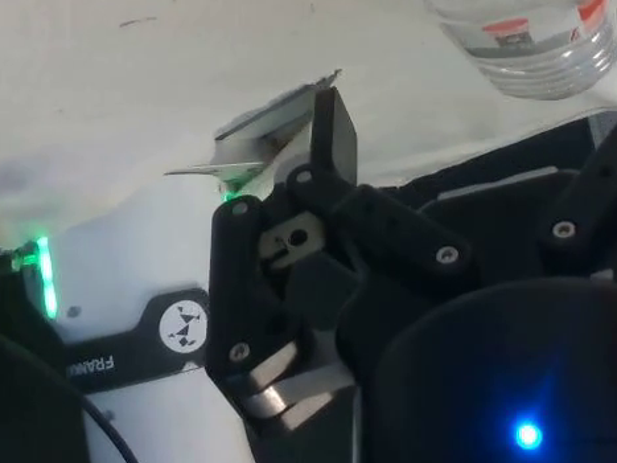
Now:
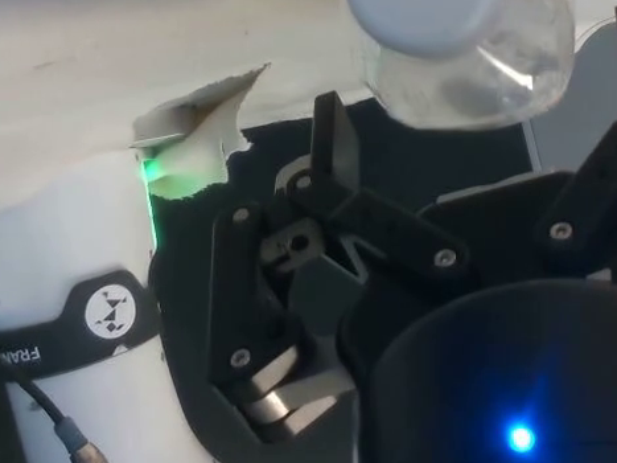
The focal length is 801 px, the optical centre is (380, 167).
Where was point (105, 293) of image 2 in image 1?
[180, 307]
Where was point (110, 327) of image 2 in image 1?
[182, 341]
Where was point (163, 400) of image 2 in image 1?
[228, 424]
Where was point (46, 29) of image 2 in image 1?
out of view
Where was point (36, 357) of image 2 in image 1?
[110, 366]
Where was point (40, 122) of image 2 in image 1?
[129, 123]
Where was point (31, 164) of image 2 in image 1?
[120, 171]
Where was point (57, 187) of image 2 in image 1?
[143, 201]
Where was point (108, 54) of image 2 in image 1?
[185, 17]
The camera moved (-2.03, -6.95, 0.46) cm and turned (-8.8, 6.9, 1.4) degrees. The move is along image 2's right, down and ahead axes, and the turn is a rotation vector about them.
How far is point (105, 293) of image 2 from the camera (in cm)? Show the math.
In image 1: (180, 307)
Lens distortion: small
Corrected for the turn = (180, 307) rotated by (8.8, -6.9, -1.4) degrees = (80, 191)
Shift in y = 191 - 293 = -102 px
Pixels from centre = 191 - 167 = 24 px
Depth = (focal length * move down - pixels from centre * move ahead) / shift = (801 * (-6.95) - 24 * 0.46) / (-102) = (-5566.95 - 11.04) / (-102) = -5577.99 / (-102) = 54.7 cm
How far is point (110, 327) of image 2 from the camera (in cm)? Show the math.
In image 1: (182, 341)
Lens distortion: small
Corrected for the turn = (182, 341) rotated by (8.8, -6.9, -1.4) degrees = (84, 225)
Shift in y = 225 - 327 = -102 px
Pixels from centre = 225 - 167 = 58 px
Depth = (focal length * move down - pixels from centre * move ahead) / shift = (801 * (-6.95) - 58 * 0.46) / (-102) = (-5566.95 - 26.68) / (-102) = -5593.63 / (-102) = 54.8 cm
